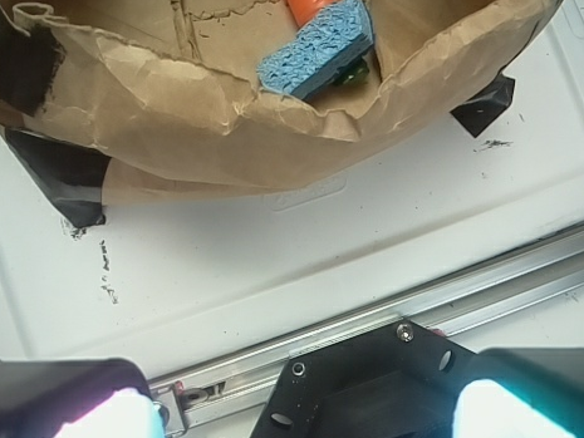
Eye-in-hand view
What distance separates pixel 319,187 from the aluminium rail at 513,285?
4.9 inches or so.
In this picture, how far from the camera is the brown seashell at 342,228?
I can't answer that: there isn't a brown seashell in the photo.
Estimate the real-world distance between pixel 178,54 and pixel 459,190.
Looks like 7.1 inches.
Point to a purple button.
The camera can't see the purple button from here.
